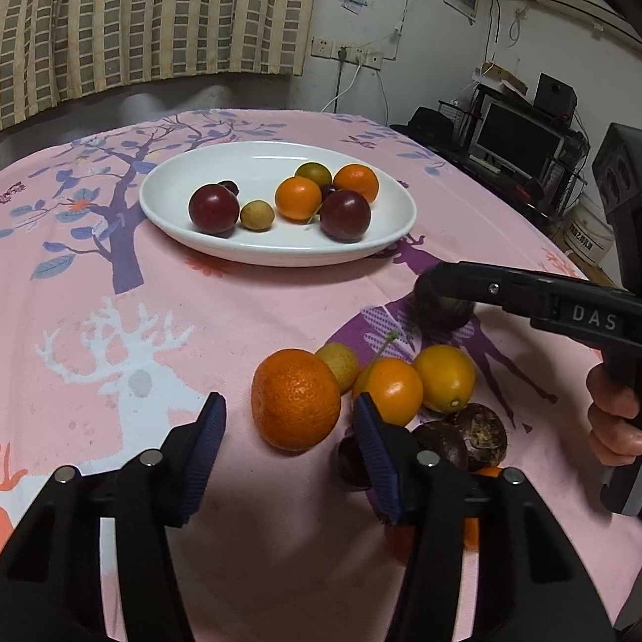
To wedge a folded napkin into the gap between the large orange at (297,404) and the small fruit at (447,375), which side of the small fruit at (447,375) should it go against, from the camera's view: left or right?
left
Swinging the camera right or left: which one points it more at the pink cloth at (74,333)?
left
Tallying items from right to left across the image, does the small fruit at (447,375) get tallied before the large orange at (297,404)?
yes
